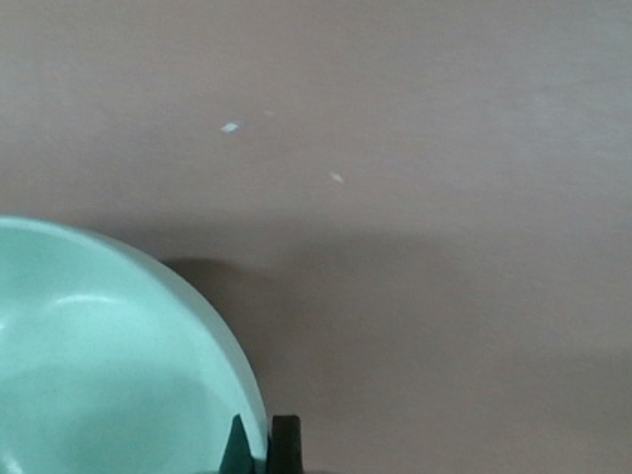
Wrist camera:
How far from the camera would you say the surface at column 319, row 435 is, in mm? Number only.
285
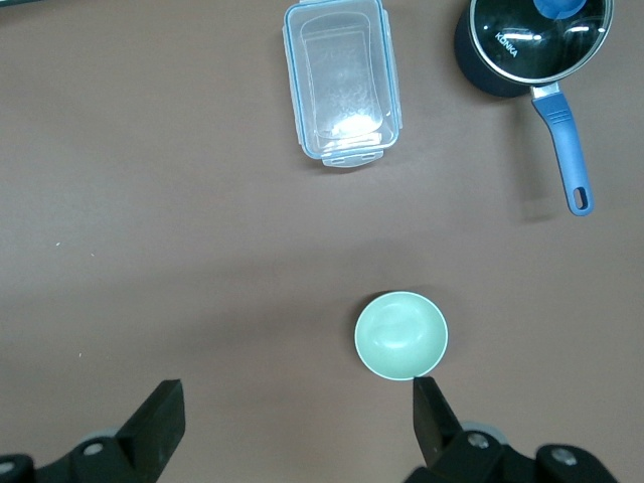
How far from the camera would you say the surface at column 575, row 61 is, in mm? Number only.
474
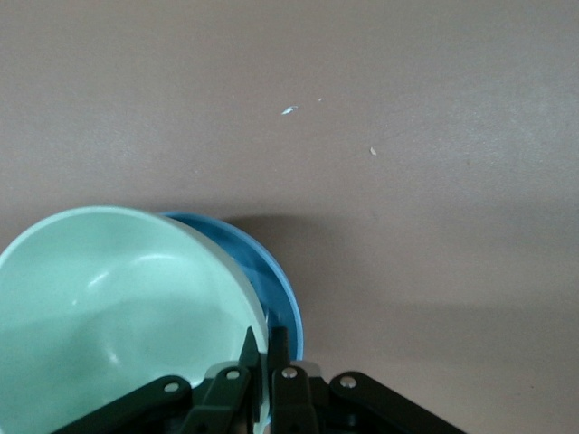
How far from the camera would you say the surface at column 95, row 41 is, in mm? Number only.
219
